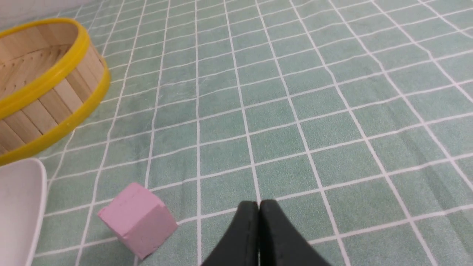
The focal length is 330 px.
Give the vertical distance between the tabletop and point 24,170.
Its height is 24 millimeters.
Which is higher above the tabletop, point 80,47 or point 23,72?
It's point 80,47.
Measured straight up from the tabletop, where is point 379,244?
It's 0 millimeters up.
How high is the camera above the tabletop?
It's 221 millimeters up.
